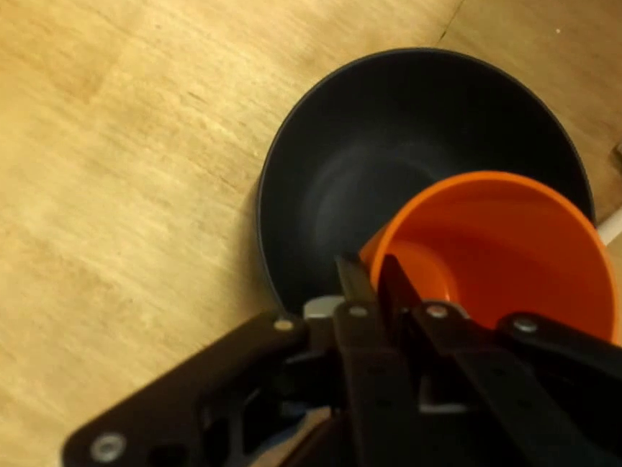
Would you say the spot at pixel (541, 339) or the spot at pixel (560, 277) is farther from the camera? Return JSON. Answer: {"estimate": "spot at pixel (560, 277)"}
Next, the distance between the cup near (515, 240) and the spot at pixel (32, 305). Use mm. Roughly is fine. Return JSON. Answer: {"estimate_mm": 245}
Compared to the cup near (515, 240), how much farther from the lens is the bowl near (415, 101)? Use mm. Roughly is fine. Return JSON. Answer: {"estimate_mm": 97}
How far is the spot at pixel (484, 281) from the bowl near (415, 101)? Use mm. Roughly is fine. Return JSON. Answer: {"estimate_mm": 120}
